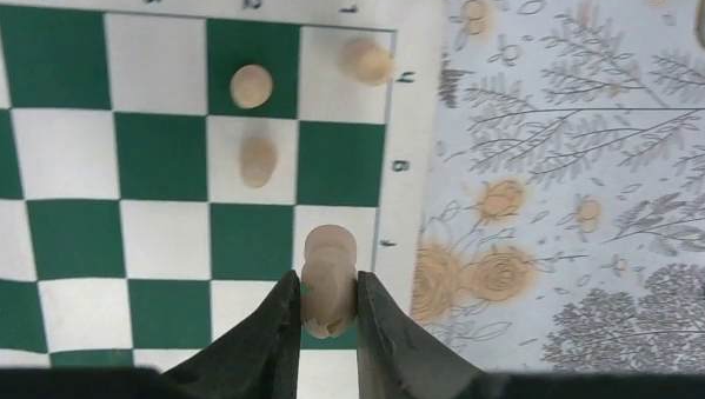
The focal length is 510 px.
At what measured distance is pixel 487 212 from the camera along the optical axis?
237 millimetres

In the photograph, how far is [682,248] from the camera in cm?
25.8

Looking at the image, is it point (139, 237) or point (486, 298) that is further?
point (486, 298)

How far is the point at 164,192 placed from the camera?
0.211 metres

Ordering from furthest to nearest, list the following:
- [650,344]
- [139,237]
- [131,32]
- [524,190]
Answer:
[650,344] → [524,190] → [139,237] → [131,32]

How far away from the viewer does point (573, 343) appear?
10.52 inches

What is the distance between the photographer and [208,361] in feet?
0.258

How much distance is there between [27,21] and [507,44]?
18.6 cm

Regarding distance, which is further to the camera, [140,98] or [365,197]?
[365,197]

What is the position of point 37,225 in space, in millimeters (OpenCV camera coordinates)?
(-133, 11, 207)

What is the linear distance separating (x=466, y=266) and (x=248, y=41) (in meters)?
0.140

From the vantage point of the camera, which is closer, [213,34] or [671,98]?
[213,34]

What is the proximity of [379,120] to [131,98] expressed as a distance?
10.0cm

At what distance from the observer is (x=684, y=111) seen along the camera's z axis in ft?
0.771

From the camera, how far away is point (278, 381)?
0.251ft

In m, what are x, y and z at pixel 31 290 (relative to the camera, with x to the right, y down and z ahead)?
(-0.141, 0.040, 0.215)

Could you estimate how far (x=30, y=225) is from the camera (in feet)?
0.679

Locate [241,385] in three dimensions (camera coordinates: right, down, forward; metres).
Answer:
(-0.014, 0.024, 0.065)

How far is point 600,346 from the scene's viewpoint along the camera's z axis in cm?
27.0

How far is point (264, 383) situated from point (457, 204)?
177 millimetres

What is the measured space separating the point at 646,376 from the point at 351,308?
0.372 feet

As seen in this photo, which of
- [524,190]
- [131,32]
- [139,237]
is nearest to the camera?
[131,32]

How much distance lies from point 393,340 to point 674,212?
0.220m
